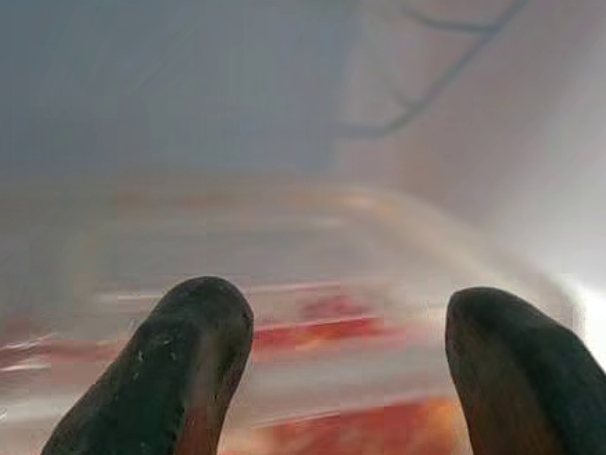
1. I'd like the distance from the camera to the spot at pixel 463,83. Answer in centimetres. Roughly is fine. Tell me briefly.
34 centimeters.
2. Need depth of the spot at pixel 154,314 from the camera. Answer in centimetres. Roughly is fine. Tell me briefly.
Estimated at 8 centimeters.
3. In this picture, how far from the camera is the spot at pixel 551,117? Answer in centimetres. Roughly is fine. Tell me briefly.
That's 30 centimeters.
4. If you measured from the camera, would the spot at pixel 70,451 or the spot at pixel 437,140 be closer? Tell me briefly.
The spot at pixel 70,451 is closest.
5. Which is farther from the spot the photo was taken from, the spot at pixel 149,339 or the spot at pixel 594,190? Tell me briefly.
The farther one is the spot at pixel 594,190.
